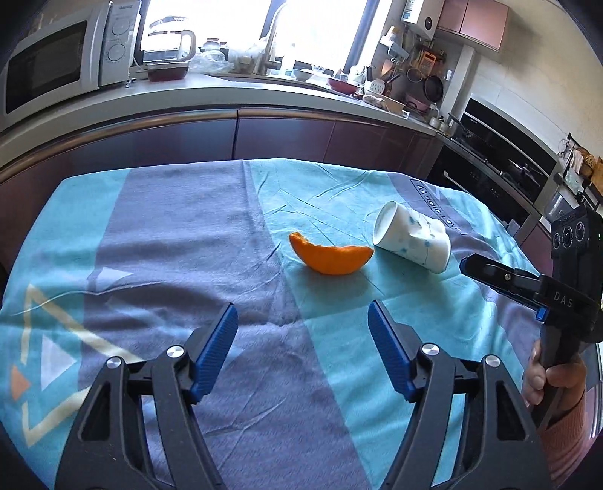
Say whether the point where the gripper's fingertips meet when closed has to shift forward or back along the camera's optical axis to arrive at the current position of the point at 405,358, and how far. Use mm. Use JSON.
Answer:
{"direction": "back", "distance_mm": 59}

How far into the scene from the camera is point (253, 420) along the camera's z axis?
0.103 metres

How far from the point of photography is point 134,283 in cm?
13.7

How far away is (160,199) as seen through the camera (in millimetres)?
211

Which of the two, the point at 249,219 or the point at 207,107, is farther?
the point at 207,107

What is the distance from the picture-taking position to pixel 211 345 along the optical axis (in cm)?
8.0

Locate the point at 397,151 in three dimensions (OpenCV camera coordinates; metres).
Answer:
(0.485, -0.477, 1.052)

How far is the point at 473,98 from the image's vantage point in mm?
1215

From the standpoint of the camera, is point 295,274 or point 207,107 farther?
point 207,107

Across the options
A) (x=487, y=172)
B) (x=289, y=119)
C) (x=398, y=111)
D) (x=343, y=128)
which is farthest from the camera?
(x=487, y=172)

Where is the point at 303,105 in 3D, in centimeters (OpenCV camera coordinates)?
(0.0, -37.3, 54.4)

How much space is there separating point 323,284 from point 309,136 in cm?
56.5

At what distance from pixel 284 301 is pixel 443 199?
0.434 m

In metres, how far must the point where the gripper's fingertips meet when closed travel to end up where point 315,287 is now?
0.059

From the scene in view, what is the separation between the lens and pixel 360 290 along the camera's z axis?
0.199 metres

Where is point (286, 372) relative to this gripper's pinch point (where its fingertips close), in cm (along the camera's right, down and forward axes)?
(-1.0, 4.7, 0.1)

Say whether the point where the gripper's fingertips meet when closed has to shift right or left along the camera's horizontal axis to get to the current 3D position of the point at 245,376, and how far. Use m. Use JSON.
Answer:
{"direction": "left", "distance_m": 0.035}

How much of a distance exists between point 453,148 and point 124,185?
164.2 cm

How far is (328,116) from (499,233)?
0.582 m

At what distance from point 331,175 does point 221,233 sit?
19.8cm

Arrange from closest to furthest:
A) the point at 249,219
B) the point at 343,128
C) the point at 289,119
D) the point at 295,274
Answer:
the point at 295,274, the point at 249,219, the point at 289,119, the point at 343,128

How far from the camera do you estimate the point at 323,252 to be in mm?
188

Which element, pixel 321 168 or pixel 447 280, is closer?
pixel 447 280

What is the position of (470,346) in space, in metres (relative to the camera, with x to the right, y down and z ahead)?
(0.174, 0.105, 0.176)

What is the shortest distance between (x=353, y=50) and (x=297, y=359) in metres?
1.824

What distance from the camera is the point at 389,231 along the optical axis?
0.219 meters

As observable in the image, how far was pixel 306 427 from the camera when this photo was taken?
0.349 ft
